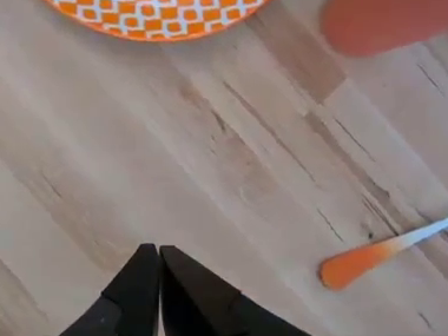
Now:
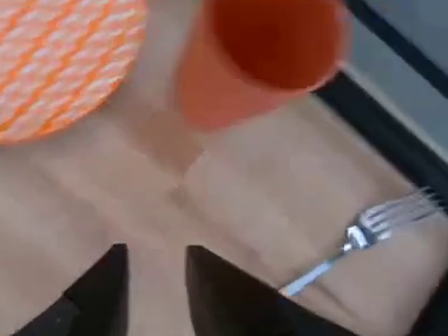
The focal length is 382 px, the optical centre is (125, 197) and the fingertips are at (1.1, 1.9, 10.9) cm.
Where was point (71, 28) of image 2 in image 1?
out of view
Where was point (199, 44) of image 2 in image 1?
out of view
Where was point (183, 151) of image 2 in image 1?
[325, 77]
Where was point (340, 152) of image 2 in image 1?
out of view
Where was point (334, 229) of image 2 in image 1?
out of view
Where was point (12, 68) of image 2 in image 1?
out of view
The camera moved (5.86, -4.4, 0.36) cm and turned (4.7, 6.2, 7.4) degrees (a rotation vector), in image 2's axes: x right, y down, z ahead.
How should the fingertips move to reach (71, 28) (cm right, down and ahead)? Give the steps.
Match in image 1: out of view, so can't triangulate
Estimated depth ≈ 27.5 cm
Right of the camera = (x − centre x) × depth / focal length = (71 − 125) × 27.5 / 382 = -3.9 cm
Down from the camera = (y − centre y) × depth / focal length = (28 − 197) × 27.5 / 382 = -12.2 cm
Offset = (right, down, depth) − fingertips = (-3.9, -12.2, 27.5) − (1.1, 1.9, 10.9) = (-5.0, -14.1, 16.6) cm
Would the fingertips close on that exact spot? no
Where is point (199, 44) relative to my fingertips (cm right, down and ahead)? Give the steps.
Match in image 1: out of view, so can't triangulate
Estimated depth ≈ 19.7 cm
Right of the camera = (x − centre x) × depth / focal length = (199 − 125) × 19.7 / 382 = 3.8 cm
Down from the camera = (y − centre y) × depth / focal length = (44 − 197) × 19.7 / 382 = -7.9 cm
Offset = (right, down, depth) − fingertips = (3.8, -7.9, 19.7) − (1.1, 1.9, 10.9) = (2.7, -9.8, 8.8) cm
Would the fingertips close on that exact spot? no
